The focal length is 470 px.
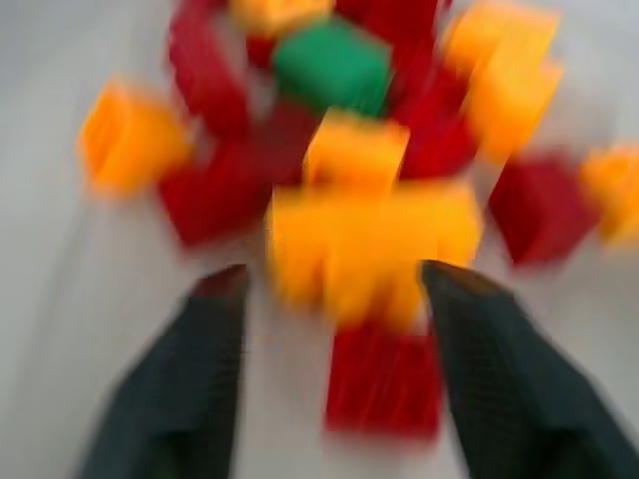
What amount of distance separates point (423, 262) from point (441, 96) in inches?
4.06

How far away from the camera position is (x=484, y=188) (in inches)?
6.90

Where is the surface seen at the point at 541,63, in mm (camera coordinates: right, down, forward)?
(85, -67, 179)

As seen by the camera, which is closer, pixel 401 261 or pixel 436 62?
pixel 401 261

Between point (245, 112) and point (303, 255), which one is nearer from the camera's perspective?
point (303, 255)

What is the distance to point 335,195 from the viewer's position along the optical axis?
0.144m

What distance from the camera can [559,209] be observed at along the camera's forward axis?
0.465ft

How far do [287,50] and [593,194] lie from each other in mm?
119

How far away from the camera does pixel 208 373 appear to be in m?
0.065

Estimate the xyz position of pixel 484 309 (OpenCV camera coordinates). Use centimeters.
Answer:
(2.6, 1.1, 7.4)

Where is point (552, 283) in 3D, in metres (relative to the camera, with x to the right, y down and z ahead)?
(0.079, 0.015, 0.159)

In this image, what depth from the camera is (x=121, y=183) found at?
0.163m

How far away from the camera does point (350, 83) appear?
168 mm

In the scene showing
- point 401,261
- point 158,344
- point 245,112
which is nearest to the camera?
point 158,344

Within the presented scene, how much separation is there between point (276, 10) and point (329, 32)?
0.027 m

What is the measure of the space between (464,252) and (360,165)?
0.133 feet

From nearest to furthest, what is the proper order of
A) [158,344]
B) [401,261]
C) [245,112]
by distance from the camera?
[158,344] < [401,261] < [245,112]

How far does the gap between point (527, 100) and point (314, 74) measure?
0.076m

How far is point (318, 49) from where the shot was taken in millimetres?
179

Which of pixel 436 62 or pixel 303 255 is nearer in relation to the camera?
pixel 303 255

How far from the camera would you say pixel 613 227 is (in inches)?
6.03

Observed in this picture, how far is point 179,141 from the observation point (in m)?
0.171
